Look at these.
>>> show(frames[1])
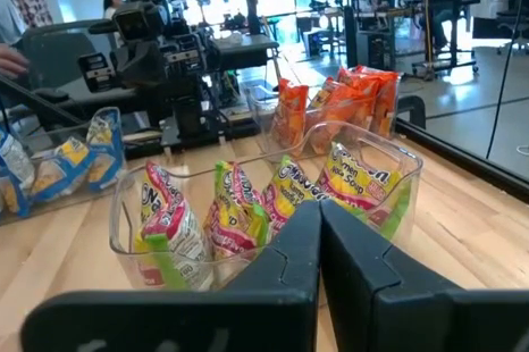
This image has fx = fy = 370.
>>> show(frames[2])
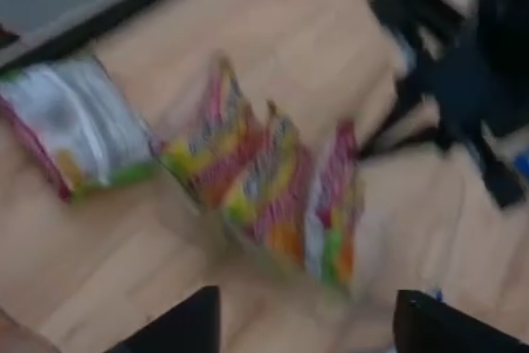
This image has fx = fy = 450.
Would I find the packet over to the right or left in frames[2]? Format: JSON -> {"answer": "left"}
